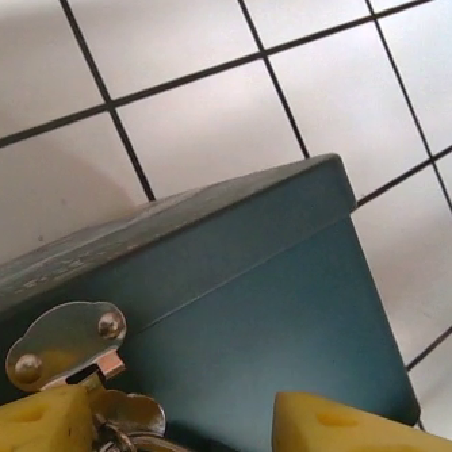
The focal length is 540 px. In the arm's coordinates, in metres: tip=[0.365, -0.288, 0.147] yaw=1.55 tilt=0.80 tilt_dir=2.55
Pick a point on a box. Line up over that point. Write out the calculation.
Box: at (257, 288)
Going straight down, the gripper lands at: (160, 410)
Gap right in the picture: about 0.025 m
Gap up in the picture: about 0.024 m
Picture right, in the arm's axes = (cos(yaw), sin(yaw)) = (cos(1.55), sin(1.55)) = (0.021, 1.000)
Picture up, in the arm's axes = (-sin(yaw), cos(yaw)) = (-1.000, 0.021)
Move = gap right * picture right + gap up * picture up = 0.025 * (0.021, 1.000) + 0.024 * (-1.000, 0.021) = (-0.023, 0.026) m
Goal = tip + move = (0.365, -0.288) + (-0.023, 0.026) = (0.342, -0.262) m
Length of the move = sqrt((-0.023)^2 + 0.026^2) = 0.035 m
Lined up before the move (within 0.02 m)? 0.035 >= 0.02, so no
